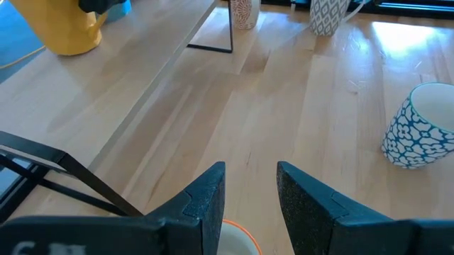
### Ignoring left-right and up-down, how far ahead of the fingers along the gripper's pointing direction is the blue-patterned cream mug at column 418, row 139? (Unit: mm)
168 millimetres

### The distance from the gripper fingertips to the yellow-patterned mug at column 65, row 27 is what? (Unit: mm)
308 millimetres

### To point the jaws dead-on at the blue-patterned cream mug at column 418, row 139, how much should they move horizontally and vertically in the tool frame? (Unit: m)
0.227 metres right; 0.052 metres down

